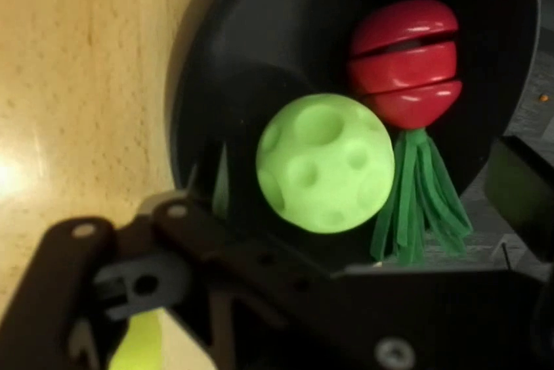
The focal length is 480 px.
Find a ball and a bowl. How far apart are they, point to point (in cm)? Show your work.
Ball: pixel (326, 163), depth ≈ 20.4 cm
Bowl: pixel (275, 16), depth ≈ 22.3 cm
Gap in the image plane ≈ 7.1 cm
Depth gap = 22.3 − 20.4 = 1.9 cm
Straight-line distance = √(gap in the image plane² + depth gap²) = √(7.1² + 1.9²) = 7.3 cm
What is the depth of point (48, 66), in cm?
18.7
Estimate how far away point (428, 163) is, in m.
0.24
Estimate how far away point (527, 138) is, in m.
1.93
